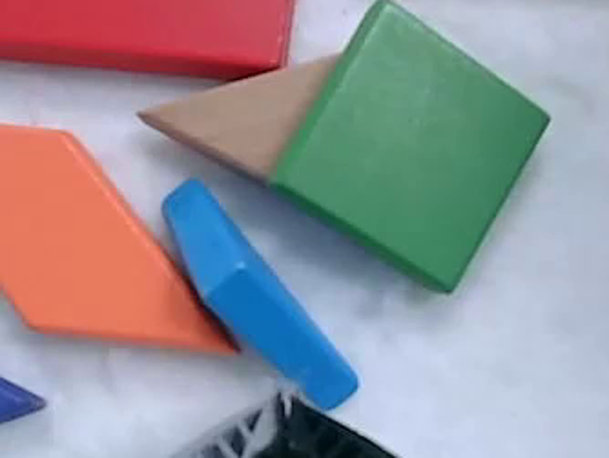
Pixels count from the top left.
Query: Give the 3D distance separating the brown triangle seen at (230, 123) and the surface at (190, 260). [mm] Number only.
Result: 27
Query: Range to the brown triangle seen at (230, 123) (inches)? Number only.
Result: 5.6
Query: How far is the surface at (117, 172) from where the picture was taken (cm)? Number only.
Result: 15.3
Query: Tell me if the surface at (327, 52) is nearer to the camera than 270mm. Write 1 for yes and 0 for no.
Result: 1
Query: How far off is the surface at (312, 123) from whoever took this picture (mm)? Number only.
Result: 133
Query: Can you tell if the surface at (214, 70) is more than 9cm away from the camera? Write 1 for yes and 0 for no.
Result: 1
